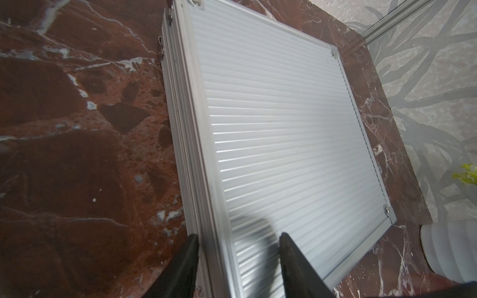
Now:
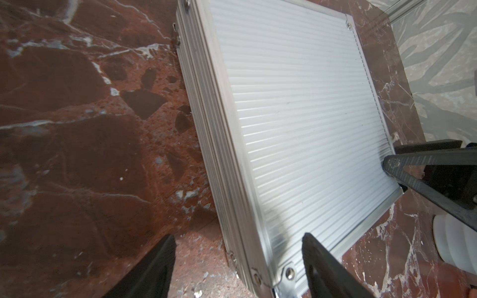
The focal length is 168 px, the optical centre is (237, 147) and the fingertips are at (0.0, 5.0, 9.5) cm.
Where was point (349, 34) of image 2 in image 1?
[334, 63]
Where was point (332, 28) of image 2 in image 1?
[317, 55]
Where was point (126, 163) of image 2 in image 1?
[101, 182]
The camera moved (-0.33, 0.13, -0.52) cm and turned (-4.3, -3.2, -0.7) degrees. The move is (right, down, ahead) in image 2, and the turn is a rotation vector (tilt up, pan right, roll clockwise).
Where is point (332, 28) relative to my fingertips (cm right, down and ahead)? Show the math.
Match in image 1: (317, 55)
Lens distortion: small
Corrected for the turn = (317, 55) rotated by (4.3, 3.2, 0.7) degrees = (334, 36)
Shift in y = 36 − 28 = 8 px, too small to triangulate
Estimated depth ≈ 18.2 cm
Right of the camera ≈ 10.3 cm
Down from the camera ≈ -12.2 cm
Offset = (right, down, depth) − fingertips = (10.3, -12.2, 18.2) − (0.0, 5.0, 9.5) = (10.3, -17.2, 8.7) cm
Between the fingers? no
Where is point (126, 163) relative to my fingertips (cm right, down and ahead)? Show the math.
Match in image 1: (101, 182)
Lens distortion: small
Corrected for the turn = (101, 182) rotated by (4.3, 3.2, 0.7) degrees = (117, 166)
Shift in x = 117 − 126 = -9 px, too small to triangulate
Estimated depth ≈ 12.3 cm
Right of the camera = (x − centre x) × depth ÷ focal length = (126 − 237) × 12.3 ÷ 168 = -8.1 cm
Down from the camera = (y − centre y) × depth ÷ focal length = (163 − 147) × 12.3 ÷ 168 = 1.2 cm
Offset = (right, down, depth) − fingertips = (-8.1, 1.2, 12.3) − (0.0, 5.0, 9.5) = (-8.1, -3.8, 2.8) cm
Between the fingers? no
